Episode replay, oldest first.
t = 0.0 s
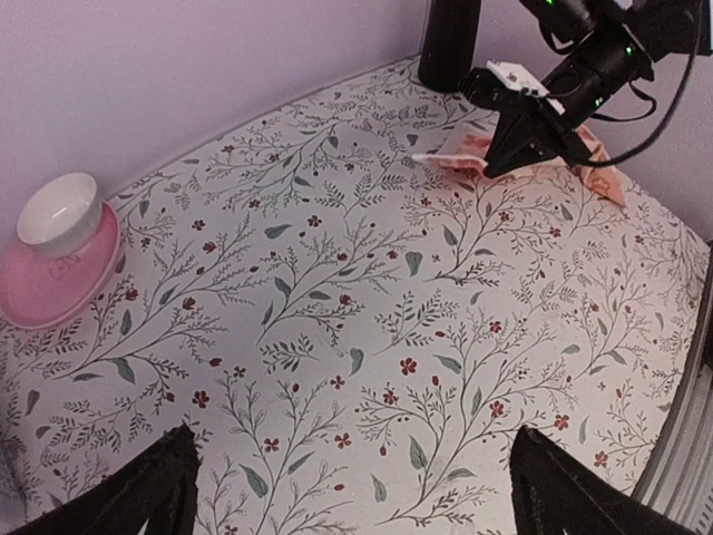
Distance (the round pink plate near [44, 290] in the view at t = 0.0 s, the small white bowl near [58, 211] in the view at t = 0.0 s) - 4.0 inches.
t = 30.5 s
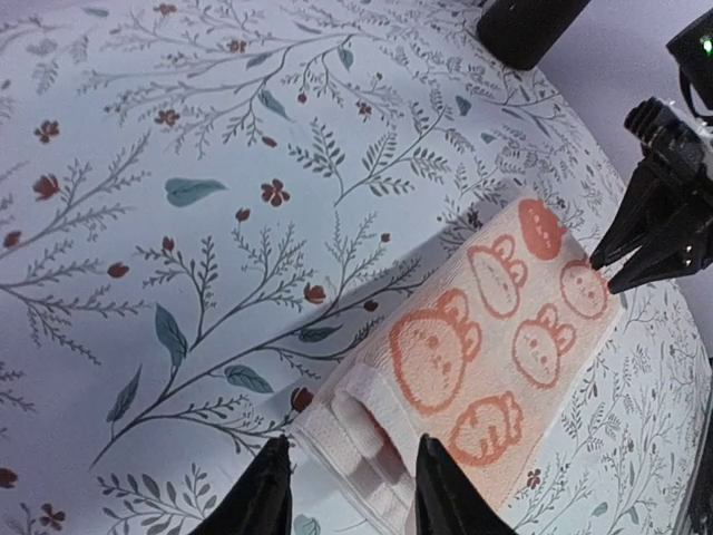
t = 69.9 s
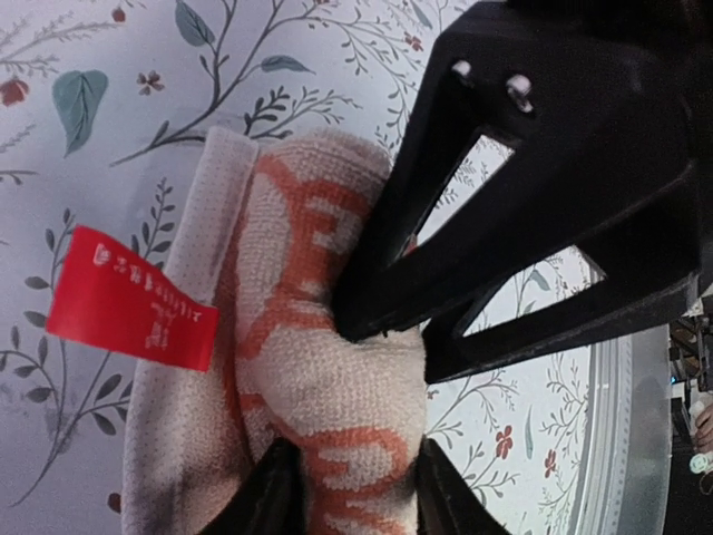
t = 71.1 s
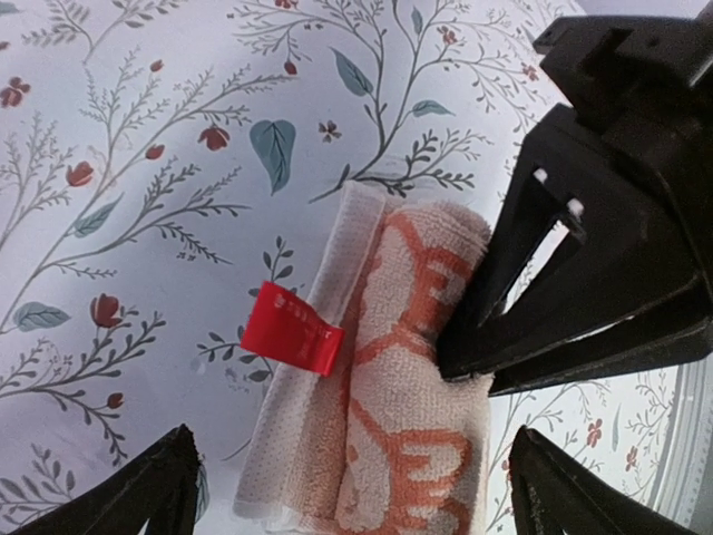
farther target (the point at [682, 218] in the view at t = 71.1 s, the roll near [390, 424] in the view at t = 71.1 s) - The roll near [390, 424] in the view at t = 71.1 s.
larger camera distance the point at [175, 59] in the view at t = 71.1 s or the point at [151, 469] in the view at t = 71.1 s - The point at [175, 59] in the view at t = 71.1 s.
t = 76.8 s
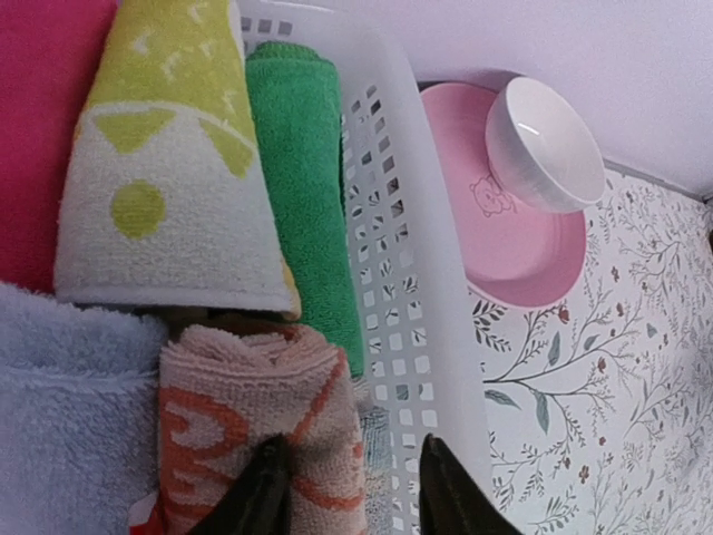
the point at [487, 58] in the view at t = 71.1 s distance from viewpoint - 8.7 inches.
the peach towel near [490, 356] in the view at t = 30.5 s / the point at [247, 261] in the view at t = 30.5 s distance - 5.5 inches.
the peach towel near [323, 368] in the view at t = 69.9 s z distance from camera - 3.0 inches.
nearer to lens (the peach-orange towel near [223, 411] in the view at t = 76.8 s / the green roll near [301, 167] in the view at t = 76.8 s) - The peach-orange towel.
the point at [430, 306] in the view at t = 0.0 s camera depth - 15.2 inches.
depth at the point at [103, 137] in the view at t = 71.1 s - 4.8 inches.
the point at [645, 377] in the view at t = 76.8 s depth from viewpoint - 12.9 inches.
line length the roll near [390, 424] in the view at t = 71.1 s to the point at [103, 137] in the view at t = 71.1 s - 5.7 inches.
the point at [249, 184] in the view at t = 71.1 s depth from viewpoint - 5.5 inches.
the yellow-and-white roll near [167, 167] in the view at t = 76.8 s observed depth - 3.6 inches.
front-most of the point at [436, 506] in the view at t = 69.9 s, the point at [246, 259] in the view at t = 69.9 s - The point at [436, 506] in the view at t = 69.9 s.
